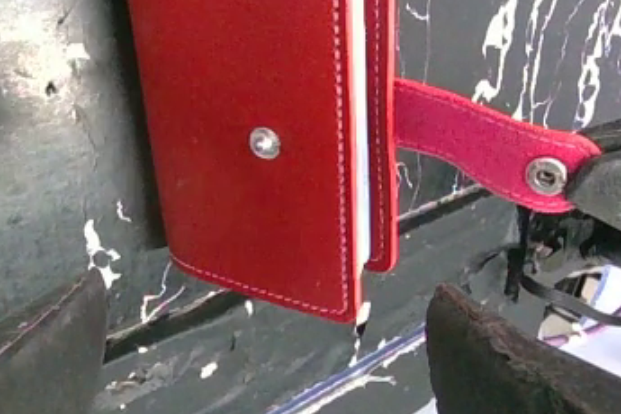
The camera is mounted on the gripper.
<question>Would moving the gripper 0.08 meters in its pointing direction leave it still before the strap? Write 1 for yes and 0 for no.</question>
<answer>0</answer>
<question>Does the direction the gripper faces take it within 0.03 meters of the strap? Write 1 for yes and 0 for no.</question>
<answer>0</answer>
